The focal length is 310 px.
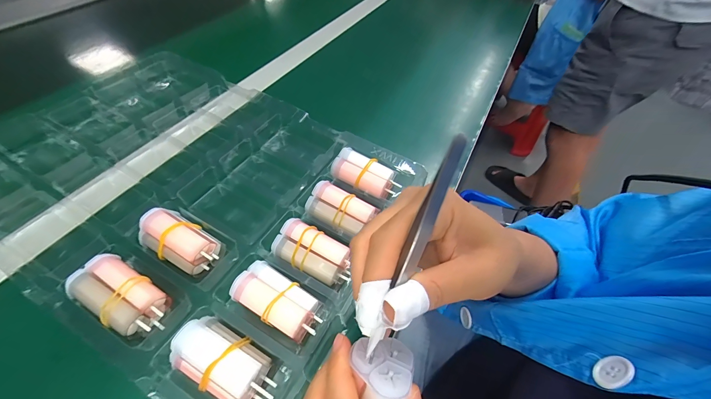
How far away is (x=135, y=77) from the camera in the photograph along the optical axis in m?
0.408

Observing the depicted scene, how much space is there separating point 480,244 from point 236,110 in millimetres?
348

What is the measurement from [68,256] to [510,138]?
1590mm

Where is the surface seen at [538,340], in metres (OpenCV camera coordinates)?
(0.127, 0.098, 0.212)

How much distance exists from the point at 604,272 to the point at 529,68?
125.7 centimetres

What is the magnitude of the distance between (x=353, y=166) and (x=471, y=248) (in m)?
0.169

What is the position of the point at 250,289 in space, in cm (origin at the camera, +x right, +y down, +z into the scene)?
(-7.8, 6.7, 22.8)

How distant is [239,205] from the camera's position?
307 mm

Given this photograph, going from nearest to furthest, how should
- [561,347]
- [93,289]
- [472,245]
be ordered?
[472,245]
[561,347]
[93,289]

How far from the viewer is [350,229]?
275 millimetres

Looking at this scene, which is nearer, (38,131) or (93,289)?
(93,289)

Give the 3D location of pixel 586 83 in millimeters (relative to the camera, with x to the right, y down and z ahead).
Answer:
(604, -303, 801)

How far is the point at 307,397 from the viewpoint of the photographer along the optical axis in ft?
0.540

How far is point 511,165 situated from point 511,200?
0.968ft

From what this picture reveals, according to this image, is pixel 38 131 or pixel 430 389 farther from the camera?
pixel 38 131

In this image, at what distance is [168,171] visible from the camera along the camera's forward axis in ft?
1.063

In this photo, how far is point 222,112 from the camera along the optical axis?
0.395 metres

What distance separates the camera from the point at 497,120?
55.67 inches

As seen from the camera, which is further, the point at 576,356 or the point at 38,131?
the point at 38,131

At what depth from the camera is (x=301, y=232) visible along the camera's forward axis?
0.845 ft

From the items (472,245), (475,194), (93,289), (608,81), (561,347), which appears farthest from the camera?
(608,81)

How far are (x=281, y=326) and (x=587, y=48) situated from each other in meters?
1.010

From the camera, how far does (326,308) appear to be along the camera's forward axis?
23.3 cm
